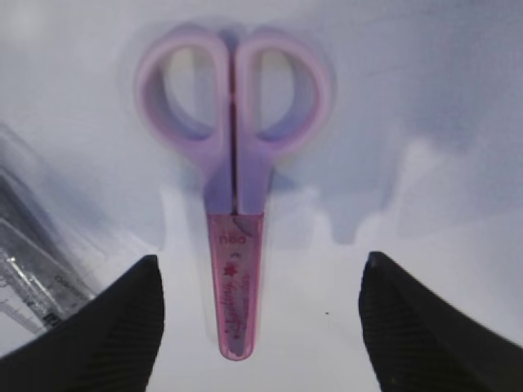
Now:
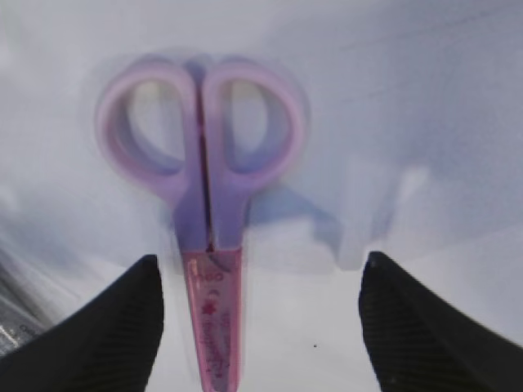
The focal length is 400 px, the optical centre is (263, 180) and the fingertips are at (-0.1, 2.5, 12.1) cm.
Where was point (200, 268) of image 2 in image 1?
[224, 230]
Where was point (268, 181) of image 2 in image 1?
[291, 151]
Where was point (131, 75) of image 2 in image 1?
[170, 42]
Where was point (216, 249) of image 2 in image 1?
[240, 213]
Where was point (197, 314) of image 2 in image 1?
[218, 276]
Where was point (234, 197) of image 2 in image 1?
[260, 164]
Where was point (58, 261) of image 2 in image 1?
[88, 219]
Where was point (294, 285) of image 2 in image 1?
[309, 254]
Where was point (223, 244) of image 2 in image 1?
[246, 209]
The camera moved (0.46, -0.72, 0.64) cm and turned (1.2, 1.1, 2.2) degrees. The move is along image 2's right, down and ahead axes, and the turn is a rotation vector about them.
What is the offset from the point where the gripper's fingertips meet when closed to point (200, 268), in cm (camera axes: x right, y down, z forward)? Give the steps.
Match in image 1: (224, 230)
Lens distortion: small
With the camera's turn undone = (224, 230) rotated by (-1.2, -1.1, -2.2) degrees = (218, 240)
Parallax in y = 240 - 268 = -28 px
Pixels from centre = 240 - 180 = 60 px
Depth = (focal length * move down - pixels from centre * move ahead) / parallax = (400 * (-0.72) - 60 * 0.64) / (-28) = (-288 - 38.4) / (-28) = -326.4 / (-28) = 11.7 cm
Right of the camera = (x - centre x) * depth / focal length = (200 - 263) * 11.7 / 400 = -1.8 cm
Down from the camera = (y - centre y) * depth / focal length = (268 - 180) * 11.7 / 400 = 2.6 cm
Offset = (right, down, depth) - fingertips = (-1.8, 2.6, 11.7) - (-0.1, 2.5, 12.1) = (-1.7, 0.1, -0.4) cm
Between the fingers? yes
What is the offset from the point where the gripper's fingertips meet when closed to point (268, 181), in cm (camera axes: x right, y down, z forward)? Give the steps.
Match in image 1: (291, 151)
Lens distortion: small
With the camera's turn undone = (291, 151) rotated by (-1.2, -1.1, -2.2) degrees = (282, 159)
Parallax in y = 159 - 181 = -22 px
Pixels from centre = 159 - 180 = -21 px
Depth = (focal length * move down - pixels from centre * move ahead) / parallax = (400 * (-0.72) - (-21) * 0.64) / (-22) = (-288 - (-13.44)) / (-22) = -274.56 / (-22) = 12.5 cm
Right of the camera = (x - centre x) * depth / focal length = (268 - 263) * 12.5 / 400 = 0.2 cm
Down from the camera = (y - centre y) * depth / focal length = (181 - 180) * 12.5 / 400 = 0.0 cm
Offset = (right, down, depth) - fingertips = (0.2, 0.0, 12.5) - (-0.1, 2.5, 12.1) = (0.3, -2.5, 0.4) cm
Between the fingers? no
